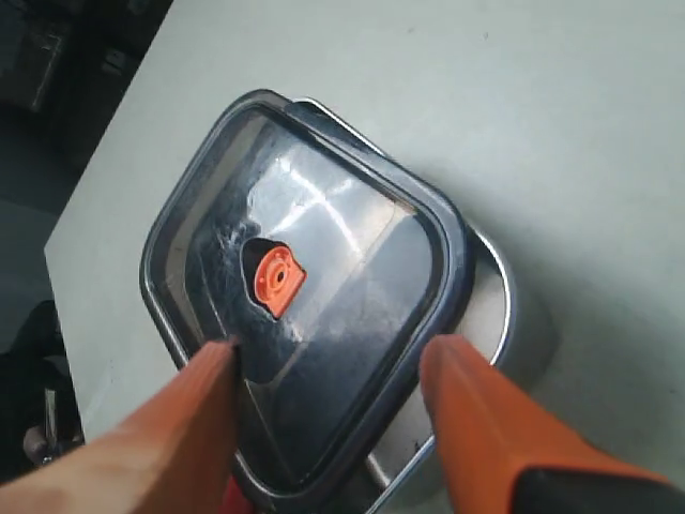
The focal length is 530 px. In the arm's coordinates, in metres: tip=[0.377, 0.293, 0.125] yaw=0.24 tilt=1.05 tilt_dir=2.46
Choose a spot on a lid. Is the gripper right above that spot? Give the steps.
Lid: pixel (344, 245)
Going straight down, the gripper lands at: (589, 417)
Error right in the image ~ -0.070 m
Error up in the image ~ 0.072 m
Image right, in the arm's axes = (cos(yaw), sin(yaw)) = (cos(0.24), sin(0.24)) = (0.971, 0.238)
Image up, in the arm's axes = (-sin(yaw), cos(yaw)) = (-0.238, 0.971)
Move = error right * image right + error up * image up = -0.070 * (0.971, 0.238) + 0.072 * (-0.238, 0.971) = (-0.085, 0.053) m
Target = tip + move = (0.377, 0.293) + (-0.085, 0.053) = (0.292, 0.346) m
Length of the move = sqrt((-0.085)**2 + 0.053**2) = 0.100 m
Lined up (within 0.02 m)? 0.100 >= 0.02, so no
